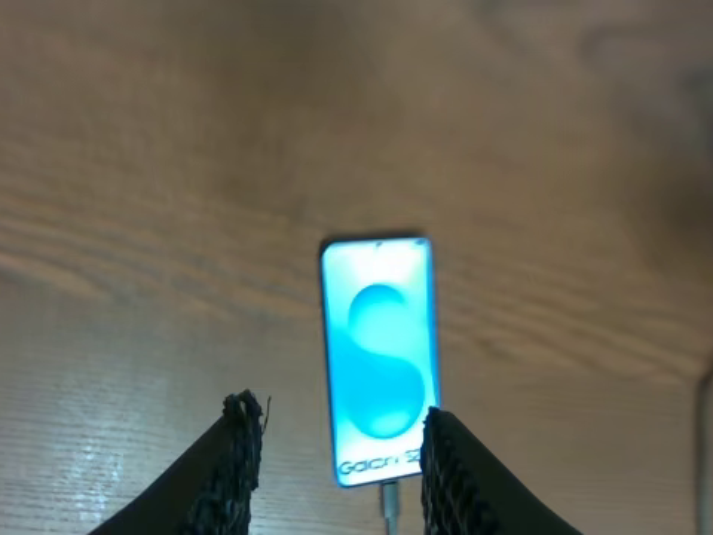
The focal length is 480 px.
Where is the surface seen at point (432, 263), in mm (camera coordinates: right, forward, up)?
(53, 338, 3)

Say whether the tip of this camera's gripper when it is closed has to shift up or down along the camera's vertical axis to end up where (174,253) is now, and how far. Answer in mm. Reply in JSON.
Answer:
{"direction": "up", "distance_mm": 42}

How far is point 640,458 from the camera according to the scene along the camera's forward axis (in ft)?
1.293

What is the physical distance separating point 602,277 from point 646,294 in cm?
4.7

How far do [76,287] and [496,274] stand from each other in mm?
275

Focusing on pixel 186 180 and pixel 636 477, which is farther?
pixel 636 477

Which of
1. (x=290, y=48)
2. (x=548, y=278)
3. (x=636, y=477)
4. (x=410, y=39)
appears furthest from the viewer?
(x=636, y=477)

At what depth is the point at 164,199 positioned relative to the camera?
28.4 cm

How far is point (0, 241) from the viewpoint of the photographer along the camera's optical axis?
0.844 ft

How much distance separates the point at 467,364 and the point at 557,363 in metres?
0.078

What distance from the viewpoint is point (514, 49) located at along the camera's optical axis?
360mm

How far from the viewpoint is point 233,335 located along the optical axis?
296 mm

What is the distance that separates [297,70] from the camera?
1.014ft

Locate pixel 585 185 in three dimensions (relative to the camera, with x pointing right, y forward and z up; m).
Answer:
(0.178, 0.379, 0.064)

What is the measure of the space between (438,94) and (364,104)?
0.056m

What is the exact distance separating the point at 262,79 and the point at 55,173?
133 mm

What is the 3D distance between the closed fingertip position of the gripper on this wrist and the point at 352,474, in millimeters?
238

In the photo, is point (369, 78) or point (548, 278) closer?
point (369, 78)

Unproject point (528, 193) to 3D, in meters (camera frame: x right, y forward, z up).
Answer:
(0.127, 0.362, 0.055)

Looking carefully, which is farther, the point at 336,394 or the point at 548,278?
the point at 548,278

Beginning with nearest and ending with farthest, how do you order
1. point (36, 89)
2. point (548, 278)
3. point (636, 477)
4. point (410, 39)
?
point (36, 89) → point (410, 39) → point (548, 278) → point (636, 477)

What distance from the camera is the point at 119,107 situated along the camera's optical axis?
27.6 cm

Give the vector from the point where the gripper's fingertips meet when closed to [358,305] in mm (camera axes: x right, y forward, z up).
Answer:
(5, 217, 9)

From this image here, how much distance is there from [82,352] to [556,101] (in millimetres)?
369

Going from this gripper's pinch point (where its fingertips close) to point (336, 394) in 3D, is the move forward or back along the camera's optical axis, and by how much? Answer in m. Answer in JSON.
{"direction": "forward", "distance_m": 0.213}

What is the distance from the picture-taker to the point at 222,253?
29.4 centimetres

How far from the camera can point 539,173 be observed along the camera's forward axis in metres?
0.366
